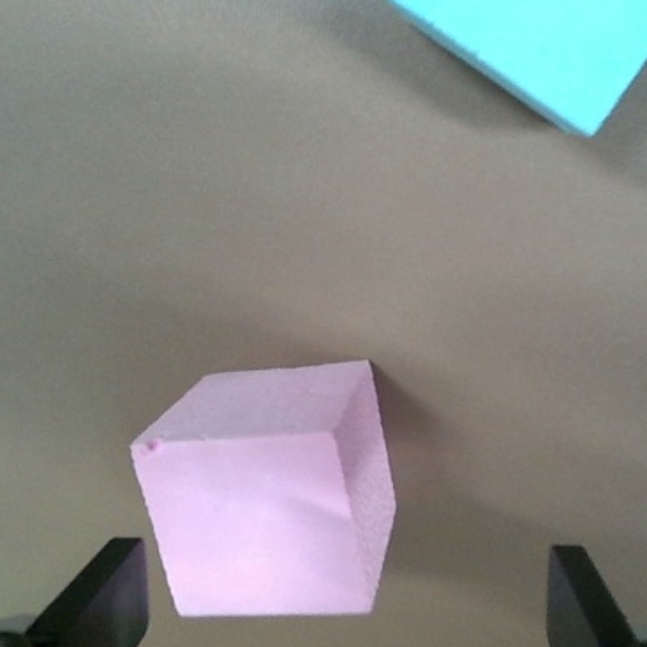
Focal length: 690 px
Is the pink block's width bigger than 4.3 cm?
A: No
B: Yes

B

Give me the range from the camera to the pink block.
A: 41 cm
B: 20 cm
C: 86 cm
D: 180 cm

B

